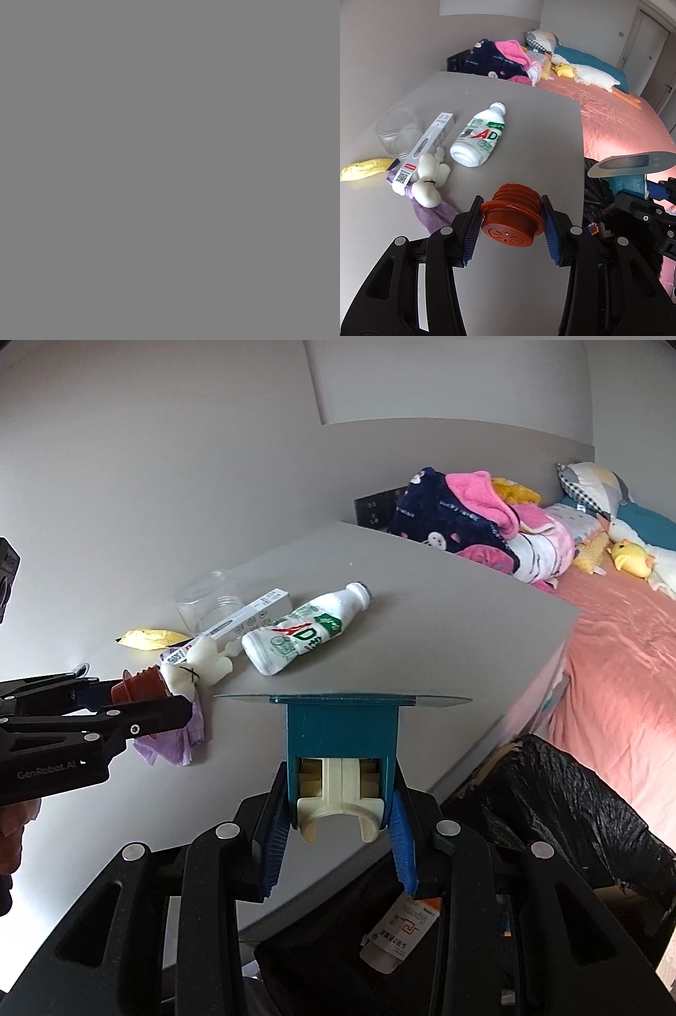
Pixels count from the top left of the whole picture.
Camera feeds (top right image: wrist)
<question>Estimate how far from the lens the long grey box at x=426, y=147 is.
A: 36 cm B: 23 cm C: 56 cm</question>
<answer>B</answer>
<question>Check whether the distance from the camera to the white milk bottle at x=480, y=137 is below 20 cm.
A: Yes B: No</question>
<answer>B</answer>
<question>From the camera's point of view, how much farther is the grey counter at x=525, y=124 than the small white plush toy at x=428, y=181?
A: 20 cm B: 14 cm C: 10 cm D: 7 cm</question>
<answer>B</answer>
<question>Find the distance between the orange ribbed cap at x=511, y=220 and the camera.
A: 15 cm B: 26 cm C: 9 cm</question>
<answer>C</answer>
